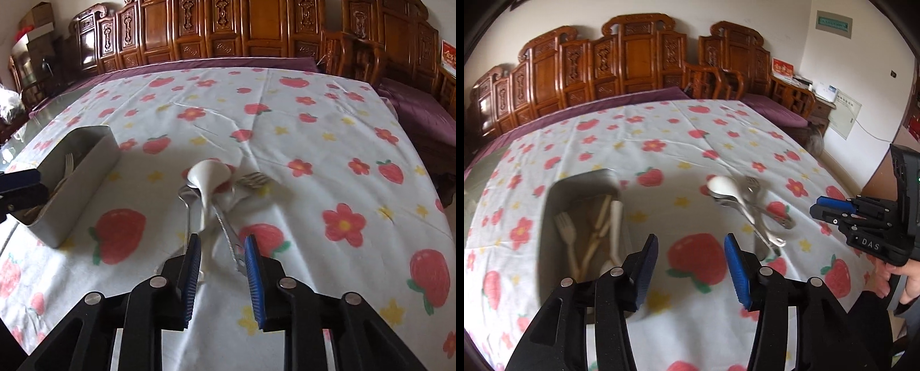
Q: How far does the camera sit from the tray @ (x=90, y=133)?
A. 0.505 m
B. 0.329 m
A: B
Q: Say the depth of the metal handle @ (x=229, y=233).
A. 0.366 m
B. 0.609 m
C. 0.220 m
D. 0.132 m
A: C
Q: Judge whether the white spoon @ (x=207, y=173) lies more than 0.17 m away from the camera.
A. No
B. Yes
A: B
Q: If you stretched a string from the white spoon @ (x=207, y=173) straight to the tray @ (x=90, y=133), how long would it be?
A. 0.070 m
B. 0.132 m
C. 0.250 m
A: C
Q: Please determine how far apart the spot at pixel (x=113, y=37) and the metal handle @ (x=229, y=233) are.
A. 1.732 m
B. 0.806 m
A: A
